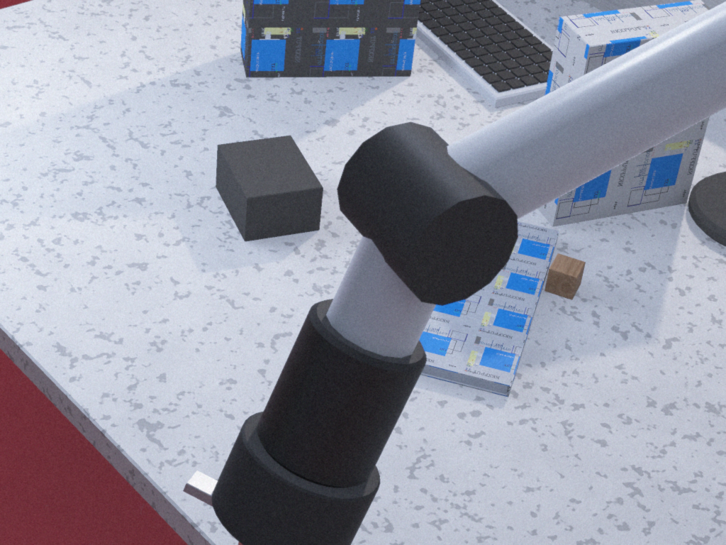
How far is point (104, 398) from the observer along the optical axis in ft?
4.279

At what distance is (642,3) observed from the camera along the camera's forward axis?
6.214 feet

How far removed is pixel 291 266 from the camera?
1473mm

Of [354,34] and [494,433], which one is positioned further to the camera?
[354,34]

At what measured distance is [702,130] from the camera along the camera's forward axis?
1.564 metres

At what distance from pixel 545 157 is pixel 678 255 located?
823 millimetres

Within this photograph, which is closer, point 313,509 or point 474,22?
point 313,509

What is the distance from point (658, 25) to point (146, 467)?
648mm

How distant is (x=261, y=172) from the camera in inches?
59.13

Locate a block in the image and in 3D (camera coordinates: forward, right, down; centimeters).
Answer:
[564,276], at (145.9, 19.0, 0.4)

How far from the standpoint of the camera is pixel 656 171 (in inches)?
61.93

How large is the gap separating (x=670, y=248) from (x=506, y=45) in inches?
15.18

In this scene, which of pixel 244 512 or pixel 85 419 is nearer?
pixel 244 512

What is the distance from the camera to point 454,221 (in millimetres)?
728

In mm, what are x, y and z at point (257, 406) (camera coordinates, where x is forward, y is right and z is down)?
(1314, -90, 113)

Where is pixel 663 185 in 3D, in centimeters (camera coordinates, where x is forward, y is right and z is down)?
(159.0, 30.9, -8.9)

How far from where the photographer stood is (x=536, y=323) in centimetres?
143.8

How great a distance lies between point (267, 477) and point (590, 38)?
0.782m
